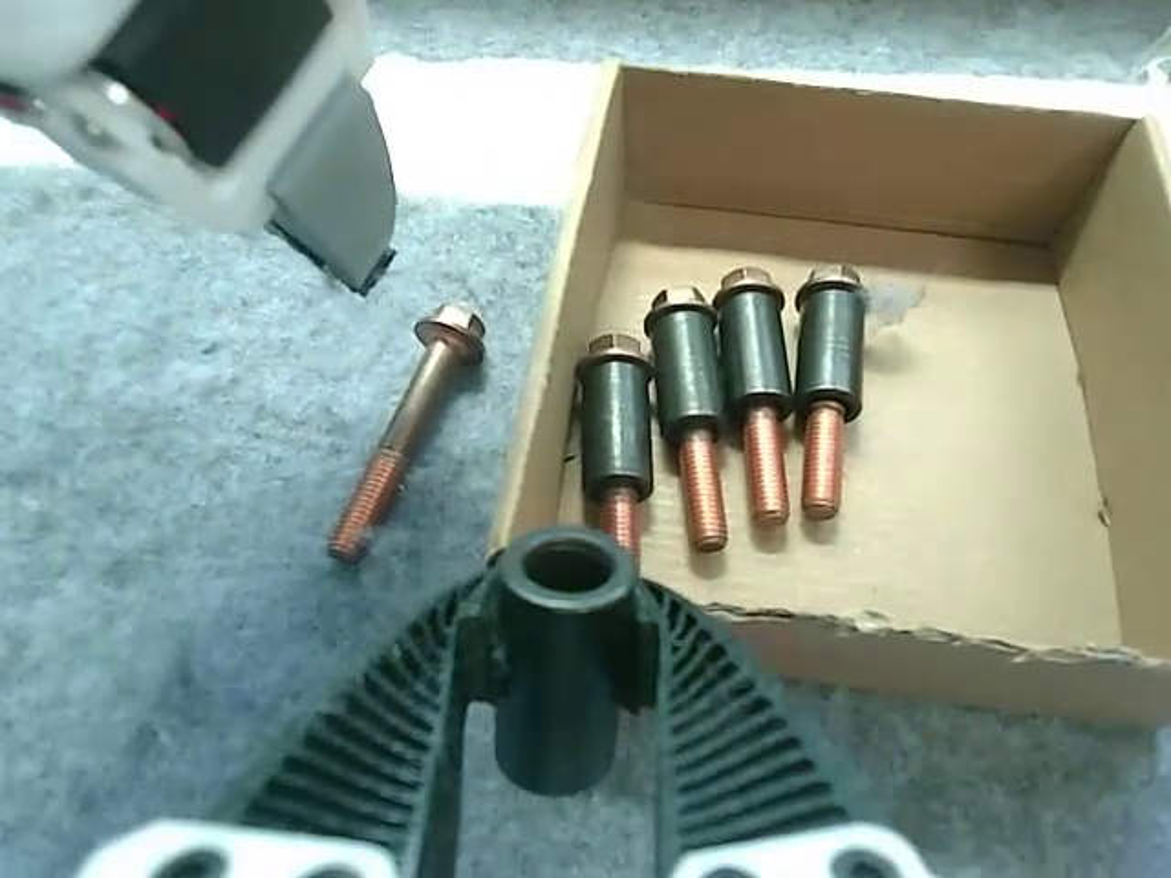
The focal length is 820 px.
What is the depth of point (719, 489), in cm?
20.7
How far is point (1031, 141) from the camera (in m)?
0.232
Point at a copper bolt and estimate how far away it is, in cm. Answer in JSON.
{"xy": [827, 416], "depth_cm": 21.4}
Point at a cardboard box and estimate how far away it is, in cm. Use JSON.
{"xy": [990, 571], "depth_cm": 20.5}
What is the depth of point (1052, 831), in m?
0.175
